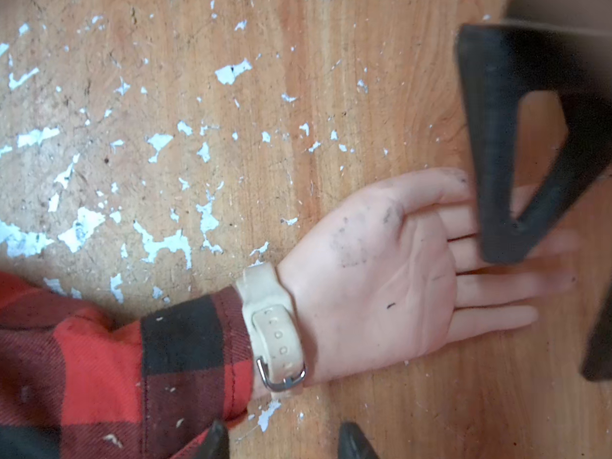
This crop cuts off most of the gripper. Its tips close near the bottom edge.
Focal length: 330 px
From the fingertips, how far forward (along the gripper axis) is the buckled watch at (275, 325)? 4.9 centimetres
